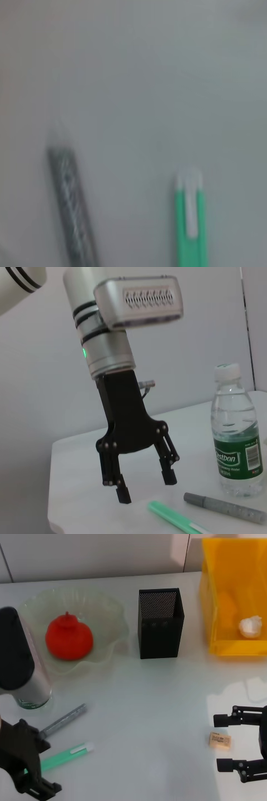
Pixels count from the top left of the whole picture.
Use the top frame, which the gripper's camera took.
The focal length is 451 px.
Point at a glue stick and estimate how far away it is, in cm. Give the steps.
Pixel: (75, 219)
Edges: (60, 217), (88, 211)
Apparent size = √((88 − 60)² + (217 − 211)²) = 29 px
Actual size ≈ 1.6 cm
Distance from the camera = focal length × actual size ÷ apparent size = 451 × 1.6 ÷ 29 = 24.9 cm
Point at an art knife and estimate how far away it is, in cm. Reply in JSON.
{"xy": [190, 222], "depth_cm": 26.0}
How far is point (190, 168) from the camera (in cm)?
27.7
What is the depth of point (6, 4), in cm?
31.2
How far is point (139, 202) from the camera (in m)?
0.266
